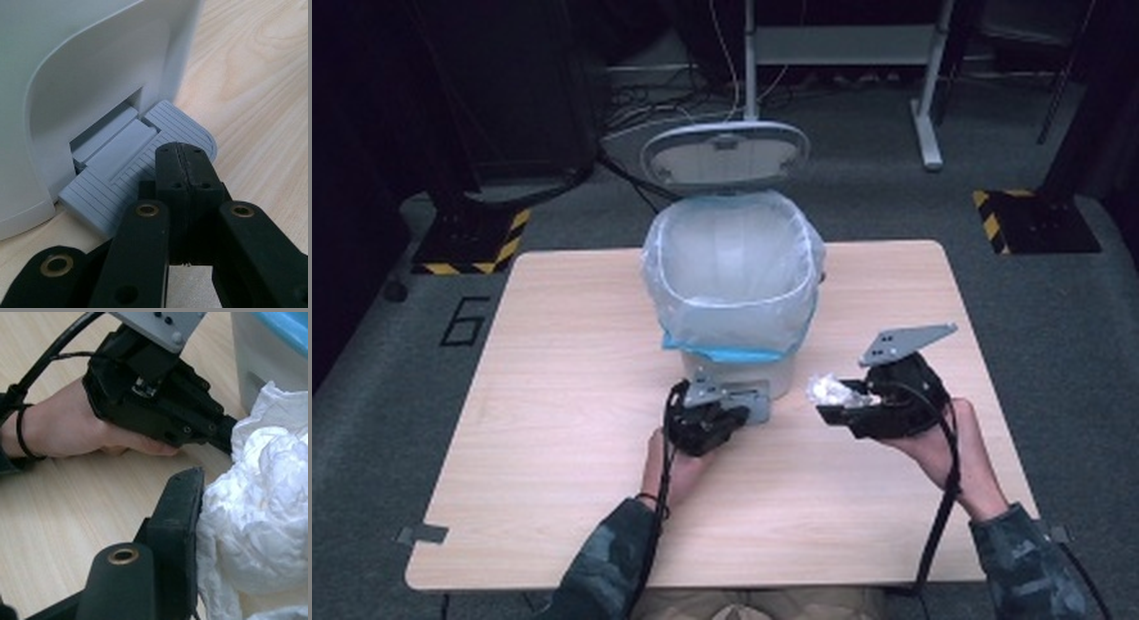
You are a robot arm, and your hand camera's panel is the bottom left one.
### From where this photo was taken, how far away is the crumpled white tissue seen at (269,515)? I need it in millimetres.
77 mm

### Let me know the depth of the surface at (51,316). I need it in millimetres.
489 mm

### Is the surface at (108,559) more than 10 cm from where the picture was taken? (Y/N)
N

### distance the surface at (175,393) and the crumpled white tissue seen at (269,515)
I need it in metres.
0.198 m

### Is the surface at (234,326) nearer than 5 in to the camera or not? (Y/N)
N

